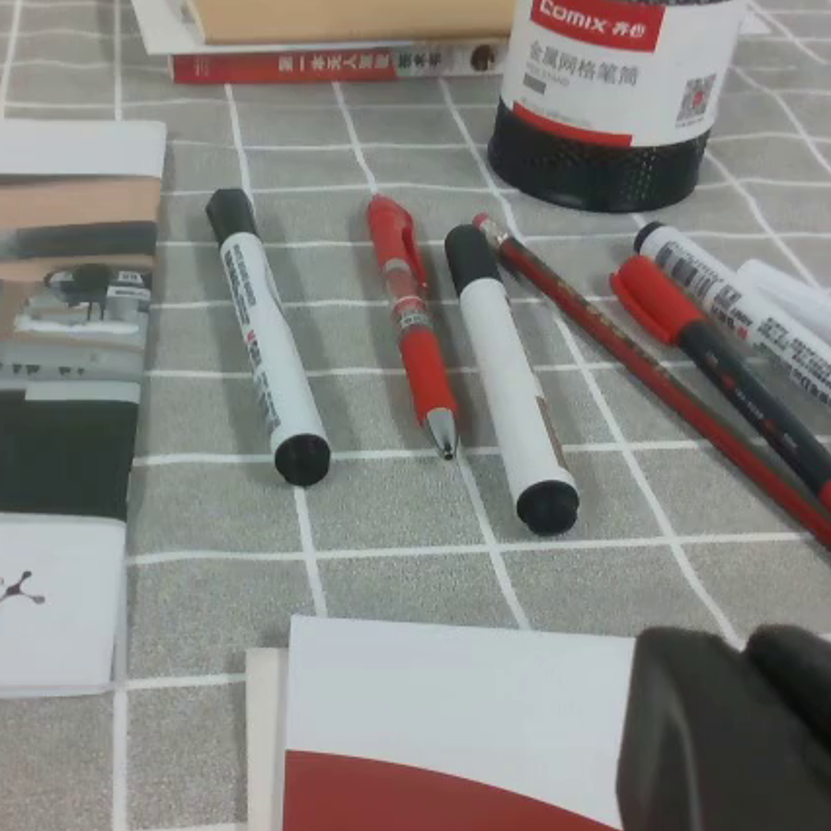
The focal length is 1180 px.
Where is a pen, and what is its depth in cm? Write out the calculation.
Location: (268, 334)
Endpoints: (245, 343), (290, 330)
Size in the image = √((290 - 245)² + (343 - 330)²) = 47 px
True size ≈ 1.4 cm
Depth = focal length × true size / size in the image = 1180 × 1.4 / 47 = 35.1 cm
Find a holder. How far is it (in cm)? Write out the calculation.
Location: (617, 82)
Endpoints: (506, 66), (715, 106)
Size in the image = √((715 - 506)² + (106 - 66)²) = 213 px
True size ≈ 7.6 cm
Depth = focal length × true size / size in the image = 1180 × 7.6 / 213 = 42.1 cm
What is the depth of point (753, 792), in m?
0.08
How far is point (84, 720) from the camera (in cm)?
25.8
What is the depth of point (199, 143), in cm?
47.3
